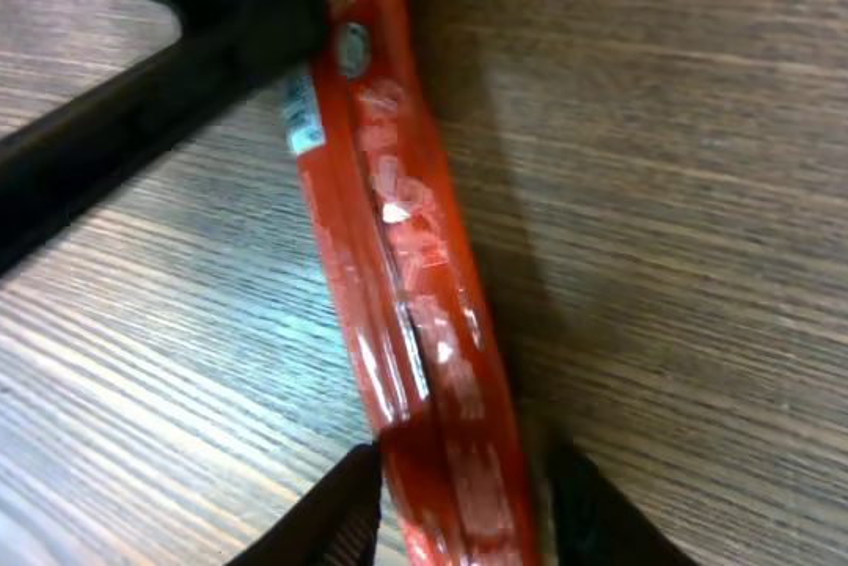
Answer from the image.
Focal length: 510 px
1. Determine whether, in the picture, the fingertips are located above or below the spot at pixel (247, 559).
Above
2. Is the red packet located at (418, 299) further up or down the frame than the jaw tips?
Up
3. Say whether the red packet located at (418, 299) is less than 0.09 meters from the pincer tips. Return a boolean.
True
